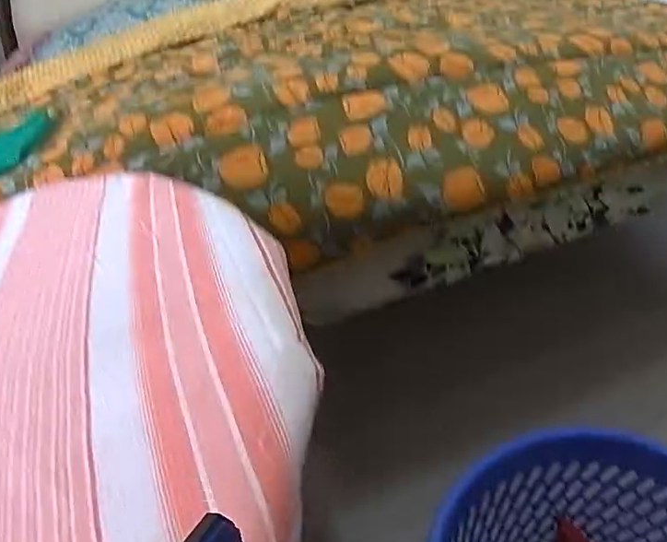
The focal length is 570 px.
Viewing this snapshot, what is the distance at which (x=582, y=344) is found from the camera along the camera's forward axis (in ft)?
2.828

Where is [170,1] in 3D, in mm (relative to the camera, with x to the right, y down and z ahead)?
(-663, -1026, 1924)

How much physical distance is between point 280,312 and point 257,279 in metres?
0.035

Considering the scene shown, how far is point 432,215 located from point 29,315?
42.4 centimetres

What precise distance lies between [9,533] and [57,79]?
115.2cm

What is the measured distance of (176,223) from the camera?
1.277 feet

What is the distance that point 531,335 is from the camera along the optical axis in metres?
0.902

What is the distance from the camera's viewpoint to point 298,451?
0.212m

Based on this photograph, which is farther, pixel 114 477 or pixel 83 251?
pixel 83 251

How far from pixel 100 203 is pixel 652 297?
3.049 ft

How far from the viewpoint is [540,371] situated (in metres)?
0.830

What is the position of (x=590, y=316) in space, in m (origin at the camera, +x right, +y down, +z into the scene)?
(0.447, 0.073, 0.917)

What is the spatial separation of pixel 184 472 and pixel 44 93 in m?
1.124

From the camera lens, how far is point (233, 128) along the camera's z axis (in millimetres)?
609

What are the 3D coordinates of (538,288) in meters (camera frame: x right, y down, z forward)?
(0.380, 0.029, 1.006)

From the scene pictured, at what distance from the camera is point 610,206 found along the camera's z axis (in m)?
0.825

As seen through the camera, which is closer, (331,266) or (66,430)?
(66,430)

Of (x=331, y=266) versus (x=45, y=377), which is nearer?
(x=45, y=377)

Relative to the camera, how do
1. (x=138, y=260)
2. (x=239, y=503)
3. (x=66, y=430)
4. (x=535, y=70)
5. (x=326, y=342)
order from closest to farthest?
1. (x=239, y=503)
2. (x=66, y=430)
3. (x=138, y=260)
4. (x=535, y=70)
5. (x=326, y=342)

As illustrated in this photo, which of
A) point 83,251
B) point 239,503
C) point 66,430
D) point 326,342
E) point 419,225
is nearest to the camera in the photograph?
point 239,503

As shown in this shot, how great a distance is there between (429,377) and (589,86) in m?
0.496

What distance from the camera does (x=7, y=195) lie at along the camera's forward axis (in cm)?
56.3

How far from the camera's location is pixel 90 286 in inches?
13.30
